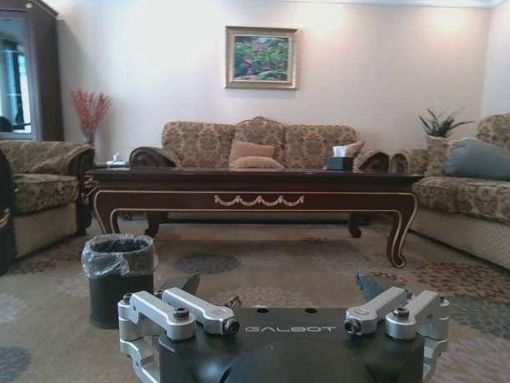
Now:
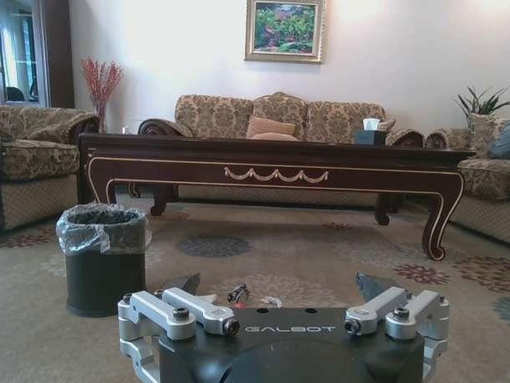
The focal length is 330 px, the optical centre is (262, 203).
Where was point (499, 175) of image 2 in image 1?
[449, 192]
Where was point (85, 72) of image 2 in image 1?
[75, 103]
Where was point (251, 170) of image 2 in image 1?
[237, 197]
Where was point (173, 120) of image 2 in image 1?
[160, 146]
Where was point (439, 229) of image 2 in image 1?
[399, 241]
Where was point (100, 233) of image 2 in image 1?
[120, 260]
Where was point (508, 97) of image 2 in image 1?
[462, 118]
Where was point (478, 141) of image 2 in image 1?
[434, 160]
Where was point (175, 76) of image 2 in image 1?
[161, 103]
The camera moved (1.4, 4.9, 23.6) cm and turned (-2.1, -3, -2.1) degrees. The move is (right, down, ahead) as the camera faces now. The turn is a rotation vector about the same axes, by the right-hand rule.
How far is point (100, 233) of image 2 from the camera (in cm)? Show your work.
In image 1: (120, 260)
Lens distortion: small
With the camera's turn undone = (120, 260) rotated by (2.1, 3, 2.1) degrees = (139, 242)
Parallax in x = 139 − 100 = 39 px
Pixels from centre = 139 − 262 = -123 px
Depth = (focal length × move right − pixels from centre × move ahead) ÷ parallax = (330 × 1.4 − (-123) × 23.6) ÷ 39 = (462 − (-2902.8)) ÷ 39 = 3364.8 ÷ 39 = 86.3 cm
